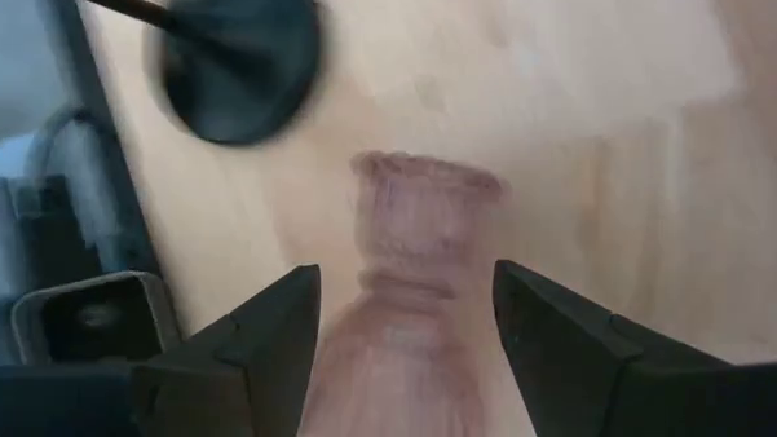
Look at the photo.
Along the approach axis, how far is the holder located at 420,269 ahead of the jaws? About 1.3 cm along the axis.
